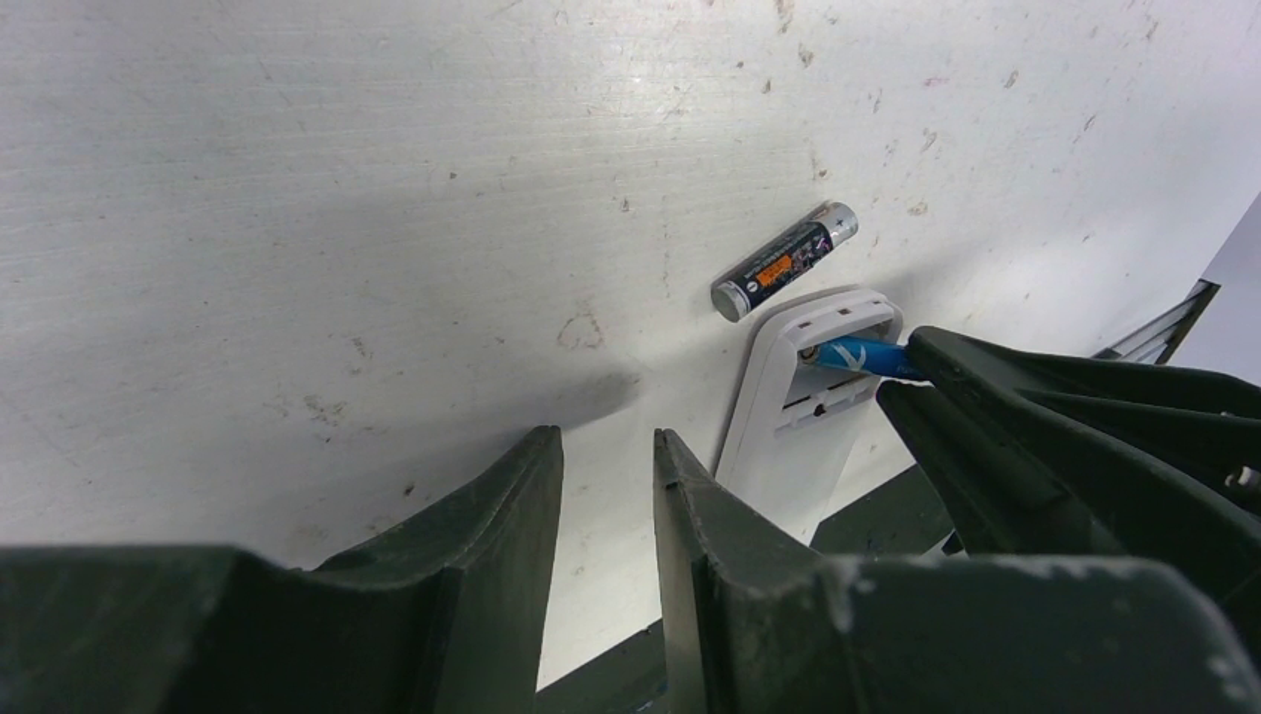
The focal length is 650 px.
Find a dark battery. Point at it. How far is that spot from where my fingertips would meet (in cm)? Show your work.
Where the fingertips would meet: pixel (604, 438), depth ≈ 14.9 cm
Dark battery: pixel (826, 229), depth ≈ 16.0 cm
Ahead = object depth - fingertip depth = 16.0 - 14.9 = 1.1 cm
Right of the fingertips ≈ 5.5 cm
Down from the fingertips ≈ -5.0 cm
Distance = √(ahead² + right² + down²) = √(1.1² + 5.5² + (-5.0)²) = 7.5 cm
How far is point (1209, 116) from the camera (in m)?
0.32
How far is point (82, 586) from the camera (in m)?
0.03
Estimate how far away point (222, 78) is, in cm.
7.8
